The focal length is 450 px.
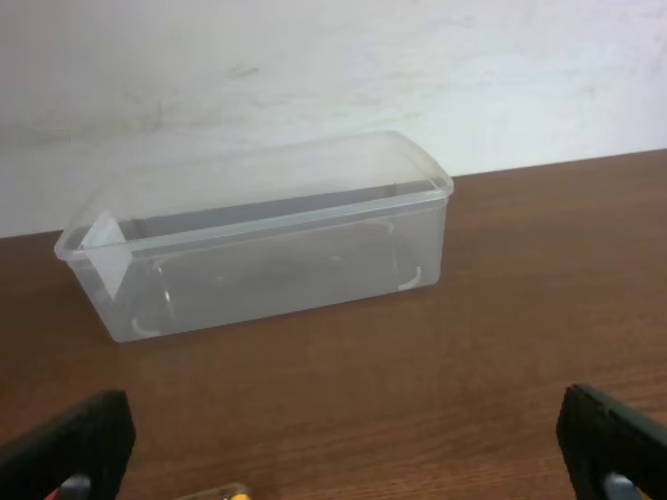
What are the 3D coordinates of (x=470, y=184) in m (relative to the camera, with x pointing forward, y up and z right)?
(0.604, 0.089, 0.185)

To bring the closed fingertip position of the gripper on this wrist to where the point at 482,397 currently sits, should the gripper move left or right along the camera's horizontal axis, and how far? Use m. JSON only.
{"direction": "right", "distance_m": 0.099}

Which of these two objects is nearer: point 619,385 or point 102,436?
point 102,436

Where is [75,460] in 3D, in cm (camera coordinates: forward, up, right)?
(7.8, -3.6, -4.4)

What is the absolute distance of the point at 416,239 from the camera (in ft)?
1.221

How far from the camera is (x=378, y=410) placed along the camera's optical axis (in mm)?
304

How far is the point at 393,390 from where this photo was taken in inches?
12.44

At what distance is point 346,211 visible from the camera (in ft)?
1.123

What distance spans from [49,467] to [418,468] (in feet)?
0.769

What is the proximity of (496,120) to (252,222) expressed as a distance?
0.416 metres

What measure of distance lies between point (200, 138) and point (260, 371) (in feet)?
1.141

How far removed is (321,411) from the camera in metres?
0.308

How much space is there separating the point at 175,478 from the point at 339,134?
0.443 metres

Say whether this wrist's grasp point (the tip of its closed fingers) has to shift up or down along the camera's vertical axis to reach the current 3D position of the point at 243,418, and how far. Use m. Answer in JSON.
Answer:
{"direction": "down", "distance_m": 0.081}

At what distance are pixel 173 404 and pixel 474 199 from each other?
0.416 meters

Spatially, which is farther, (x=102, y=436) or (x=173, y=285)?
(x=173, y=285)

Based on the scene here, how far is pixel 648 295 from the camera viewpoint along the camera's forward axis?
371 millimetres

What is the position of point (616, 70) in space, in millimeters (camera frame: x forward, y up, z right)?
(583, 239, 376)

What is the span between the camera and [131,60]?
0.528 meters

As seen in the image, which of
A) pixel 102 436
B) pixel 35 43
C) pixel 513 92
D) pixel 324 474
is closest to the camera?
pixel 102 436

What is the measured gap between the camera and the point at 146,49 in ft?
1.719

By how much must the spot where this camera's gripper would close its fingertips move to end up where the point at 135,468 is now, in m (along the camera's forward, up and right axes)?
(0.190, -0.104, -0.126)

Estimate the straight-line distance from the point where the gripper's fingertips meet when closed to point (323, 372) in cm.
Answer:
25.0

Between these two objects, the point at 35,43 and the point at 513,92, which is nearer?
the point at 35,43

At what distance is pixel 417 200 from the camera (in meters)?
0.345

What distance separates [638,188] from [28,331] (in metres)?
0.688

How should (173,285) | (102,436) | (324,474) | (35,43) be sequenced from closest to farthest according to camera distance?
(102,436), (324,474), (173,285), (35,43)
